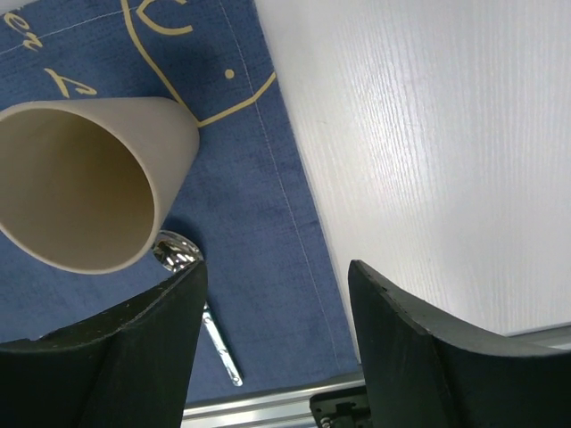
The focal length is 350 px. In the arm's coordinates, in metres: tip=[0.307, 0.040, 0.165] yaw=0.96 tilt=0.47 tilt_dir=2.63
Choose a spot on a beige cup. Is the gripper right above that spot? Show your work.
Beige cup: pixel (94, 169)
Going straight down, the gripper lands at: (287, 170)
Error right in the picture ≈ -0.125 m
Error up in the picture ≈ 0.014 m
Picture right, in the arm's axes = (cos(yaw), sin(yaw)) = (cos(0.96), sin(0.96)) = (0.574, 0.819)
Picture up, in the arm's axes = (-sin(yaw), cos(yaw)) = (-0.819, 0.574)
Move = error right × picture right + error up × picture up = -0.125 × (0.574, 0.819) + 0.014 × (-0.819, 0.574) = (-0.083, -0.094) m
Goal = tip + move = (0.307, 0.040) + (-0.083, -0.094) = (0.224, -0.054) m
Distance to move = √((-0.083)² + (-0.094)²) = 0.125 m
Lined up (within 0.02 m)? 0.125 ≥ 0.02, so no
